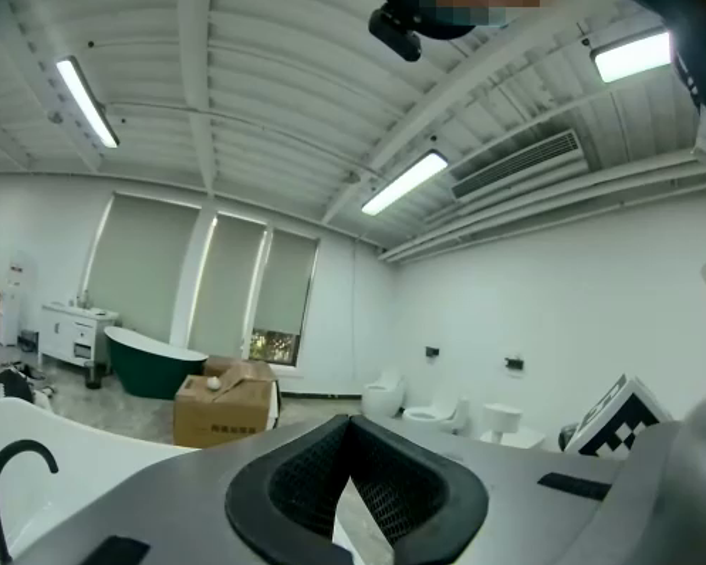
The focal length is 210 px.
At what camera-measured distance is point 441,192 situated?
234.5cm

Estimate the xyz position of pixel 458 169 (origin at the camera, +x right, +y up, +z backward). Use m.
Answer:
(1.045, 1.148, -1.957)

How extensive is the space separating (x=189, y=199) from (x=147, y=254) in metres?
0.981

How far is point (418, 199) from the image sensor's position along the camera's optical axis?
101.16 inches

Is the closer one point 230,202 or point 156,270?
point 156,270

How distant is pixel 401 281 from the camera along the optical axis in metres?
3.720

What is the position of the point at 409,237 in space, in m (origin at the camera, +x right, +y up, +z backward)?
(0.910, 0.728, -3.411)

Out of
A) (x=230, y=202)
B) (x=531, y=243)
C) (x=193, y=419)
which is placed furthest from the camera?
(x=230, y=202)

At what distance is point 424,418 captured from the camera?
1.858 m

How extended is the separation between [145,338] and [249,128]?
104.41 inches

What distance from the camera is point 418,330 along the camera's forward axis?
3.046 meters

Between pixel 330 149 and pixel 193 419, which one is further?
pixel 330 149

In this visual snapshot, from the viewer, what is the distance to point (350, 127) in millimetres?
1710

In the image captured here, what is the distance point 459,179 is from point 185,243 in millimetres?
3461

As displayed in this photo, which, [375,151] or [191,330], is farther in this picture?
[191,330]

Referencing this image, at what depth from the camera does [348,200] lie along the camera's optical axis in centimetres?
282.5

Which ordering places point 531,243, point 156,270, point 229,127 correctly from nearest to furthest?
point 229,127 < point 531,243 < point 156,270

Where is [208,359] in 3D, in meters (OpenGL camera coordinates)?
(-1.557, -0.799, -1.919)

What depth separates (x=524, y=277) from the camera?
1931 millimetres

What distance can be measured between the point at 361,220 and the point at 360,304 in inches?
52.04

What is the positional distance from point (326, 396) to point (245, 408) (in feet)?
6.263

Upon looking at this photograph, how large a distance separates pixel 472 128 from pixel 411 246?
5.512 feet

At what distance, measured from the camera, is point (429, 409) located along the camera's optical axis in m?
1.984
